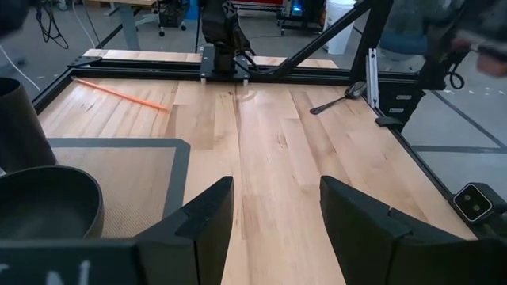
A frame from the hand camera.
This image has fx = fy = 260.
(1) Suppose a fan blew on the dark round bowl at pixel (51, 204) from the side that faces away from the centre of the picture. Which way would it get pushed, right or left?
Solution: Right.
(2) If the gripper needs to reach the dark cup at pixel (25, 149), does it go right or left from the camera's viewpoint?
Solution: Left.
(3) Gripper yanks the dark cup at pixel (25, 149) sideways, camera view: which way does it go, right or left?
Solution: Right.
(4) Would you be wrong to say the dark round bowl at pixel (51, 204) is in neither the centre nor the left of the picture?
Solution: Yes.
